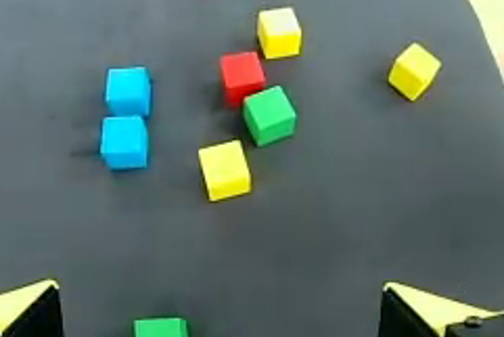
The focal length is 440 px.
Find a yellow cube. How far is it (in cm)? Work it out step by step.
Position in the image: (224, 166)
Edge pixels: (219, 146), (232, 194)
Size in pixels = √((232 - 219)² + (194 - 146)²) = 50 px
Actual size ≈ 3.6 cm
Distance = focal length × actual size / size in pixels = 440 × 3.6 / 50 = 31.7 cm
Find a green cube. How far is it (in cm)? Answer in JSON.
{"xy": [270, 118], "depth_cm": 32.6}
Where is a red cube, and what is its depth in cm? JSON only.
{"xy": [243, 72], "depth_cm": 34.6}
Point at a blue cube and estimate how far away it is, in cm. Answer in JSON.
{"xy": [122, 130], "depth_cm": 32.9}
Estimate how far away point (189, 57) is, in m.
0.393
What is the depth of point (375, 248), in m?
0.303
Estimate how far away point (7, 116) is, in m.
0.374
